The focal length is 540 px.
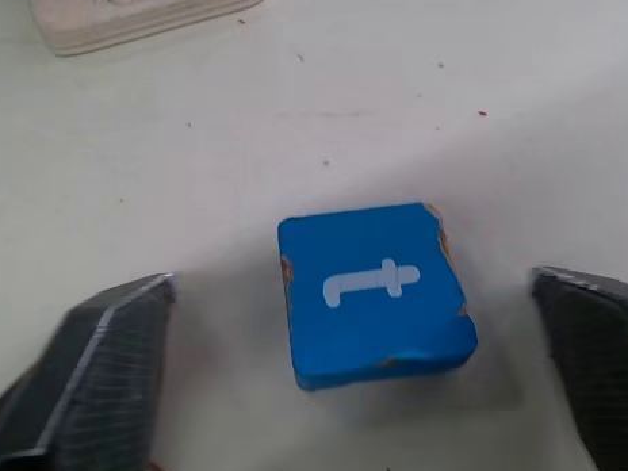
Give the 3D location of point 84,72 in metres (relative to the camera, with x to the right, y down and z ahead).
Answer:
(-0.055, -0.039, 0.128)

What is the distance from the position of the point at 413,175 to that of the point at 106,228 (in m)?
0.066

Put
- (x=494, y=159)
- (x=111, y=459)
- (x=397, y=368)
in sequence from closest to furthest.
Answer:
(x=111, y=459) < (x=397, y=368) < (x=494, y=159)

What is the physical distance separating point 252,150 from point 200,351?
47 millimetres

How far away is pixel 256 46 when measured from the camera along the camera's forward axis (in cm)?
13.4

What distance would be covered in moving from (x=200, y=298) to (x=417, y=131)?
0.063 metres

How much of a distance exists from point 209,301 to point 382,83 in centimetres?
6.8

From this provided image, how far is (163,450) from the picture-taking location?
8.9 centimetres

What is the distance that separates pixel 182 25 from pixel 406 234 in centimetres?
8.1

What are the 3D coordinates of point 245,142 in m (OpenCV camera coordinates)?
(-0.016, -0.021, 0.122)

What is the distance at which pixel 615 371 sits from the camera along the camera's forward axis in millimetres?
73

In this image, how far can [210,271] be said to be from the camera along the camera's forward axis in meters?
0.106

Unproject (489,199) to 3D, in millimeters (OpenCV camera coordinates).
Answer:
(38, -8, 116)

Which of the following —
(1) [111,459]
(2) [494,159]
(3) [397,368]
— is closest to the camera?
(1) [111,459]

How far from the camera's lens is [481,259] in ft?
0.357

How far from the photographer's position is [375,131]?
12.5 centimetres

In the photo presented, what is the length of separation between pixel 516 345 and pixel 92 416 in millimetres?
74

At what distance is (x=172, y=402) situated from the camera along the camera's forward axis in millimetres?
93

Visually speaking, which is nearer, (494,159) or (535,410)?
(535,410)

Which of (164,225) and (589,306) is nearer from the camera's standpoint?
(589,306)

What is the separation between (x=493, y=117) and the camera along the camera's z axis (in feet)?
0.419

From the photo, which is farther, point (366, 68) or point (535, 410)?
point (366, 68)

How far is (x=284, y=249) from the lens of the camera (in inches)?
3.80
